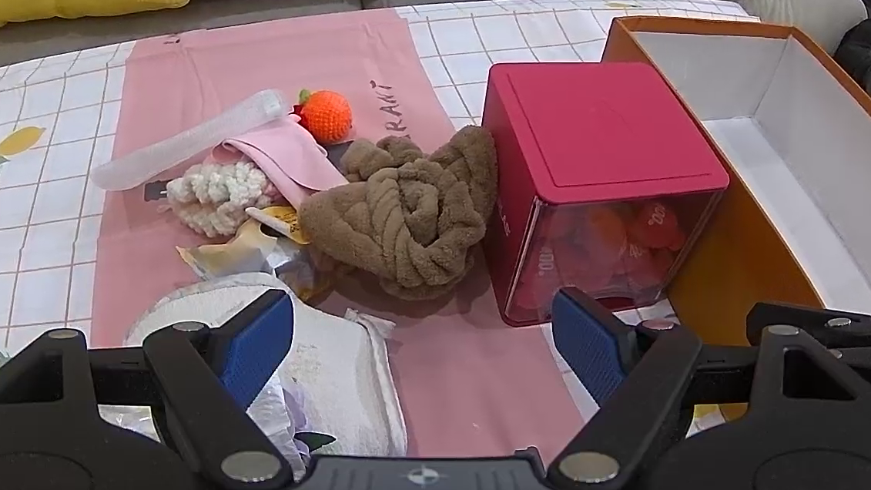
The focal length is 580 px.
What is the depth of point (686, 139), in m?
0.309
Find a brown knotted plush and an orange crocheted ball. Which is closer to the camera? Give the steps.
Brown knotted plush: at (413, 223), depth ~ 32.1 cm
Orange crocheted ball: at (326, 115), depth ~ 43.5 cm
Depths: 32.1 < 43.5
Closer to the camera: brown knotted plush
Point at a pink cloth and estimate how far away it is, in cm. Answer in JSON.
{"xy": [289, 161], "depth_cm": 36.7}
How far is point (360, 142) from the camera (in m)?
0.388
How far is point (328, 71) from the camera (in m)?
0.527
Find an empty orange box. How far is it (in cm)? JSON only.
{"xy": [805, 172], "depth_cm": 45.1}
